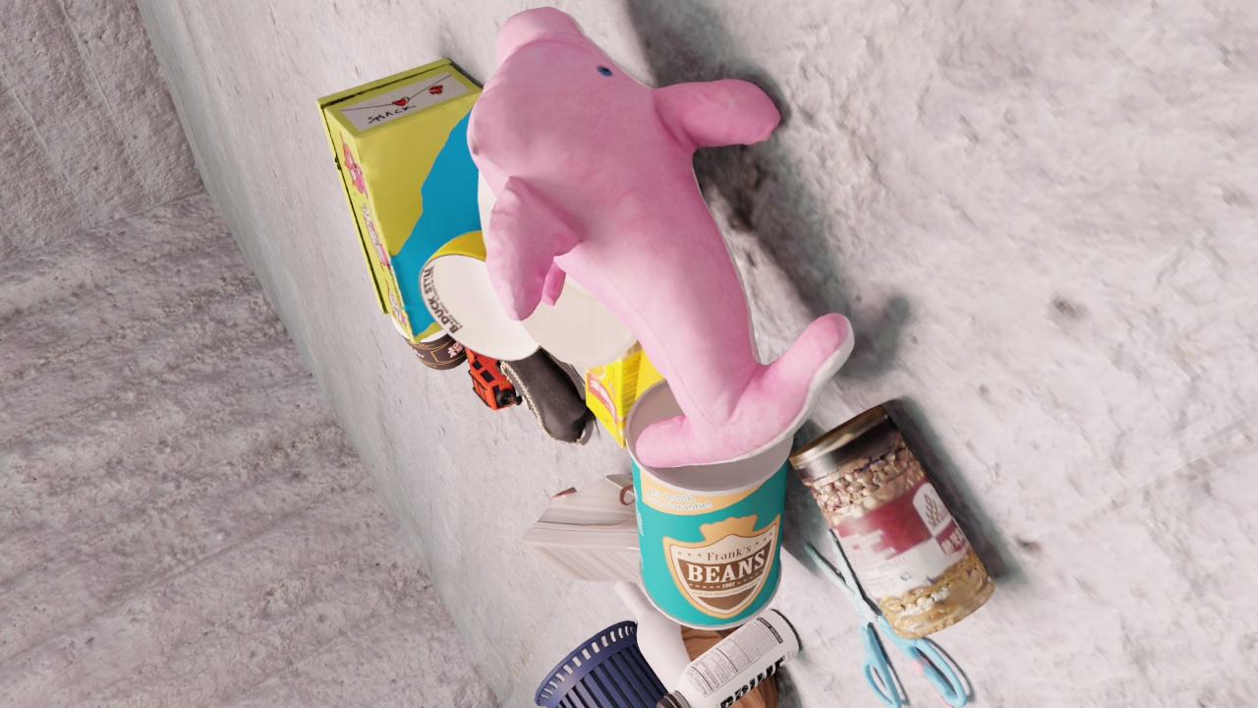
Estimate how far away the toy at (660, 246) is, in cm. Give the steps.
Endpoints: (556, 8), (710, 464)
Actual size ~ 24.1 cm
Size in the image = sqrt((710 - 556)**2 + (464 - 8)**2) = 481 px
Focal length ~ 900 px
Distance from the camera = focal length * actual size / size in the image = 900 * 24.1 / 481 = 45.1 cm
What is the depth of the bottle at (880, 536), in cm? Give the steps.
Endpoints: (830, 430), (952, 626)
Actual size ~ 11.7 cm
Size in the image = sqrt((952 - 830)**2 + (626 - 430)**2) = 231 px
Distance from the camera = focal length * actual size / size in the image = 900 * 11.7 / 231 = 45.6 cm
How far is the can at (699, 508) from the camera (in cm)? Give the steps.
Endpoints: (668, 385), (669, 618)
Actual size ~ 15.1 cm
Size in the image = sqrt((669 - 668)**2 + (618 - 385)**2) = 233 px
Distance from the camera = focal length * actual size / size in the image = 900 * 15.1 / 233 = 58.3 cm
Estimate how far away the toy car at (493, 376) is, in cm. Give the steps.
Endpoints: (468, 348), (504, 408)
Actual size ~ 7.6 cm
Size in the image = sqrt((504 - 468)**2 + (408 - 348)**2) = 70 px
Distance from the camera = focal length * actual size / size in the image = 900 * 7.6 / 70 = 97.7 cm
